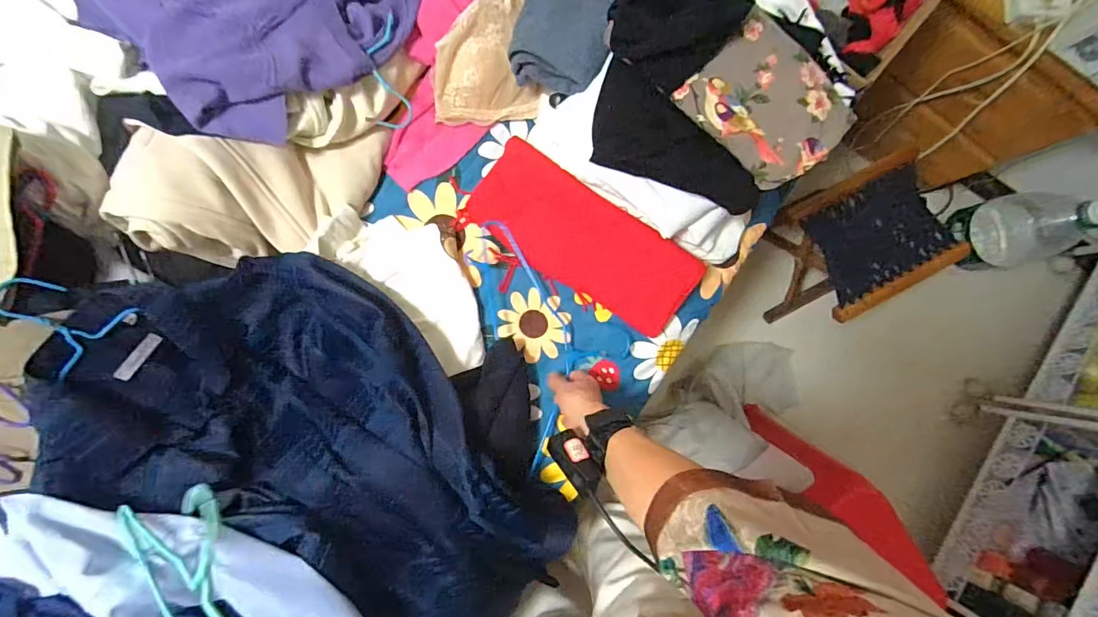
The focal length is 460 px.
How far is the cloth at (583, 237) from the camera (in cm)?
66.7
